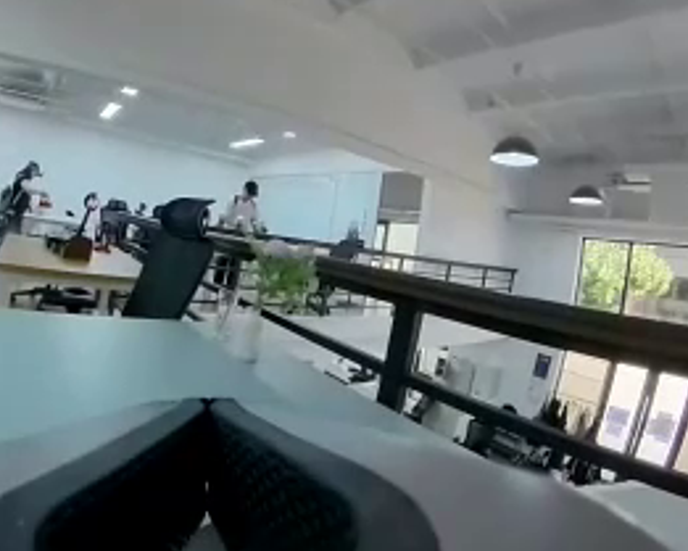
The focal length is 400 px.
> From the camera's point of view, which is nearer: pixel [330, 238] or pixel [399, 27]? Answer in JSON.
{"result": "pixel [399, 27]"}
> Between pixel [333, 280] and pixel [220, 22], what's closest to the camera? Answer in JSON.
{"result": "pixel [333, 280]"}
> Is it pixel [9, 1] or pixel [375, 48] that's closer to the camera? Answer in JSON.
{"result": "pixel [9, 1]"}
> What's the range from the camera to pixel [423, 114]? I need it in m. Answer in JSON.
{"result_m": 5.74}
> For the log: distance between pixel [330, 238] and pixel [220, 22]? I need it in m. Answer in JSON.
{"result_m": 3.39}
